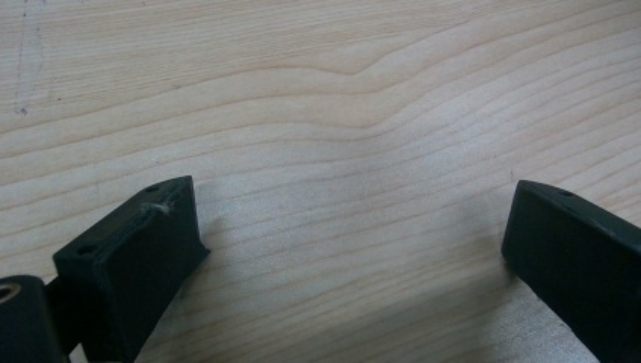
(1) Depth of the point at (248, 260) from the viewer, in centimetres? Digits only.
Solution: 9.9
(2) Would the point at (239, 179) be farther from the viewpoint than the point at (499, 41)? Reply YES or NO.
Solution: NO
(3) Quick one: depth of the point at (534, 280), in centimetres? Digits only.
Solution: 7.5
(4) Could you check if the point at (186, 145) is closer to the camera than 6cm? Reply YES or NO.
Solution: NO
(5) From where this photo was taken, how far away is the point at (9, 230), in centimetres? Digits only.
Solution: 10.1
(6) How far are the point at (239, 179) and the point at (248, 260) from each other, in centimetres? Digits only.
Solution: 2.8
